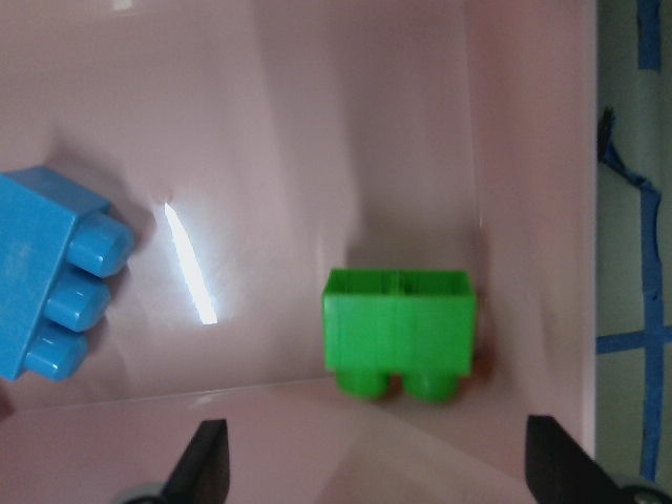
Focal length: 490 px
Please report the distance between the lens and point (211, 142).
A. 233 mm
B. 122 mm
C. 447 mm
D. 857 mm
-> A. 233 mm
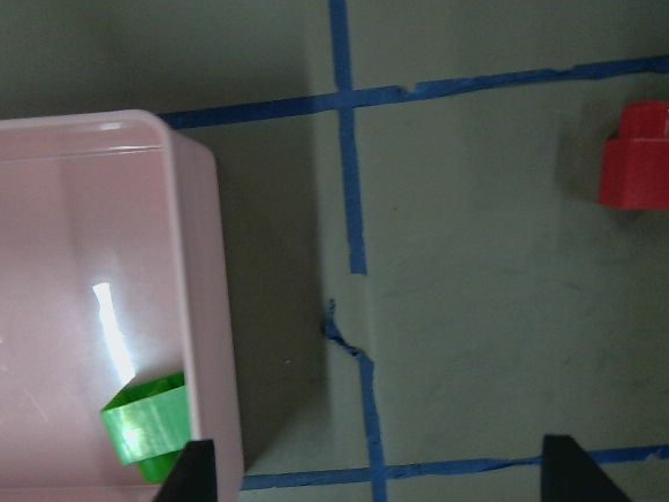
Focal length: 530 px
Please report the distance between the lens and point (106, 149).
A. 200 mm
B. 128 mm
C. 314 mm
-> C. 314 mm
